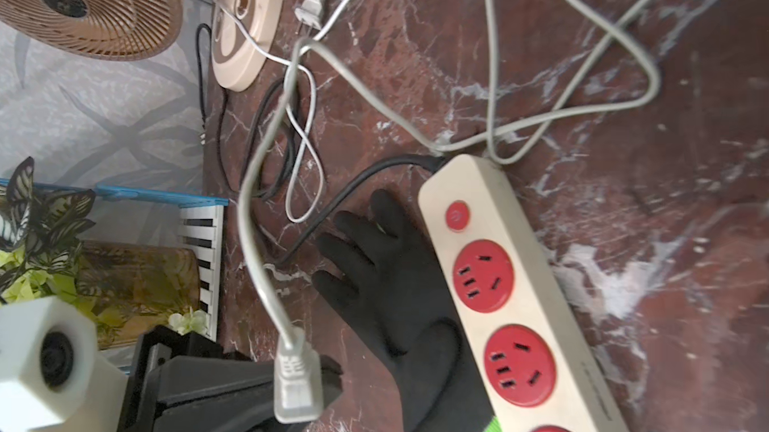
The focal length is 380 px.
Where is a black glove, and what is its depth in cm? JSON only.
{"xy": [388, 297], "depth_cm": 28.3}
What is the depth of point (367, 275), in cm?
29.8
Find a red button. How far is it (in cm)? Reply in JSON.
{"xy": [456, 217], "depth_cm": 22.2}
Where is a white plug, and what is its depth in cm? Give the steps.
Location: (297, 373)
Opposite edges: (274, 375), (321, 375)
Size in the image = 321 - 274 = 47 px
True size ≈ 1.8 cm
Depth = focal length * true size / size in the image = 380 * 1.8 / 47 = 14.6 cm
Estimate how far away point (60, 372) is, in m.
0.130
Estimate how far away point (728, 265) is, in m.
0.154
